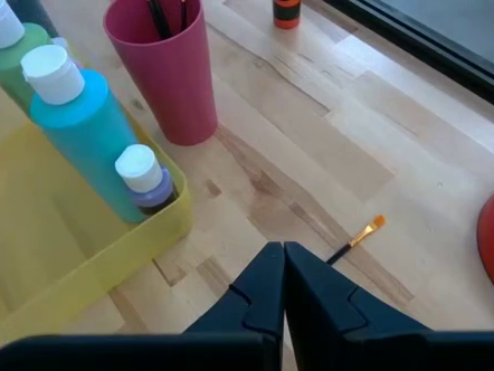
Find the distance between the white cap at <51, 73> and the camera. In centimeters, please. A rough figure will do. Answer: 19
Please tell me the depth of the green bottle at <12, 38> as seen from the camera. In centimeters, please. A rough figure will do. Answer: 24
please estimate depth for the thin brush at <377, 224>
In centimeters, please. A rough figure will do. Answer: 31
